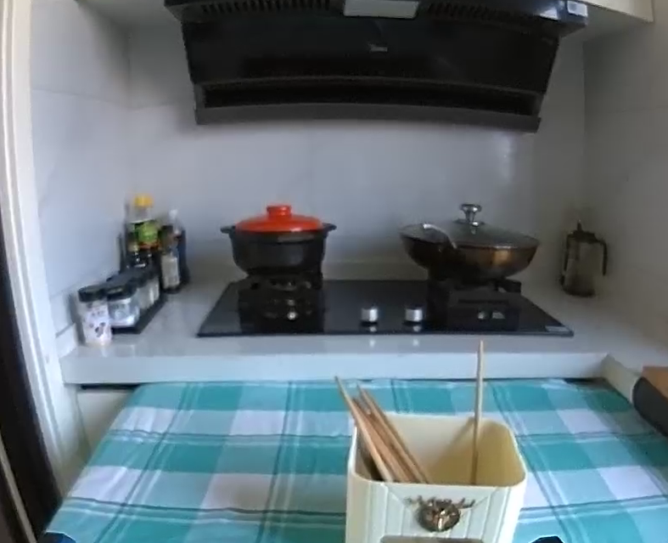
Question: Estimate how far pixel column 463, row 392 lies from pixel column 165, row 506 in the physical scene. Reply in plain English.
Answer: The distance is about 531 mm.

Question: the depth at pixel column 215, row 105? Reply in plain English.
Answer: Depth: 1257 mm.

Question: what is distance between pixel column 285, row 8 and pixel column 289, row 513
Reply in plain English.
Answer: Roughly 998 mm.

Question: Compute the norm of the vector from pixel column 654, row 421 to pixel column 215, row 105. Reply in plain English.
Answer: I'd say 1167 mm.

